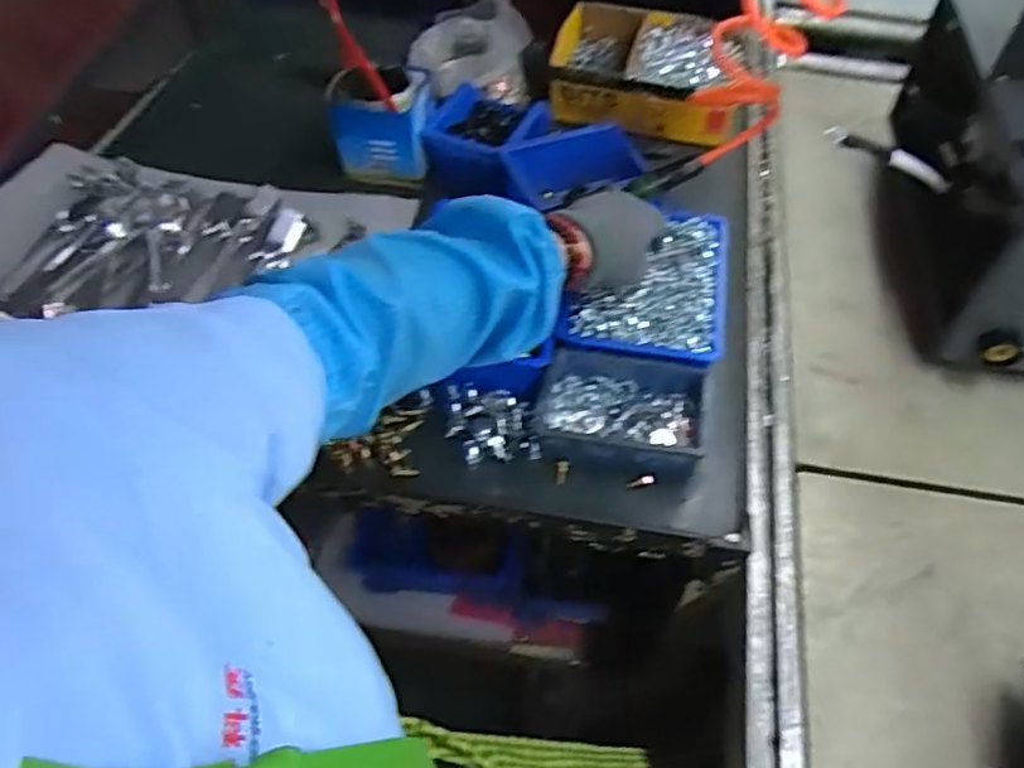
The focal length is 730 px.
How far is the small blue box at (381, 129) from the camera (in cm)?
82.5
